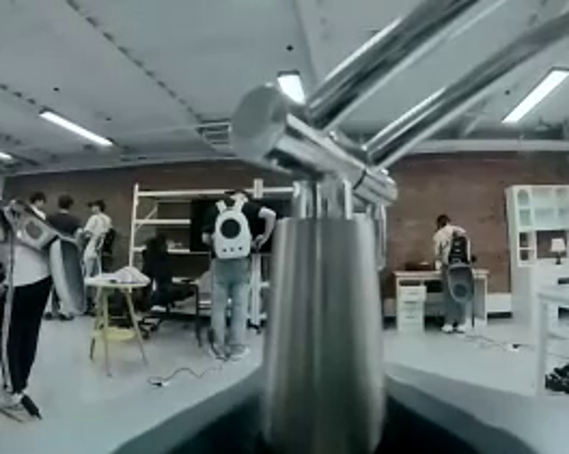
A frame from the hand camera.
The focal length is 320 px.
(1) how about pixel (479, 227), is it farther than 2 m from the camera
Solution: yes
(2) How far into the scene is pixel (475, 366), counting from the camera (metres)? No need to be exact. Tell me briefly.
Solution: 2.4 m, roughly.
(3) Give me the range from the camera to pixel (11, 171). In metres, please. No need to be exact. Tell me briefly.
Solution: Depth: 5.1 m.
(4) Does pixel (401, 300) lie farther from the camera than pixel (259, 18)?
Solution: yes
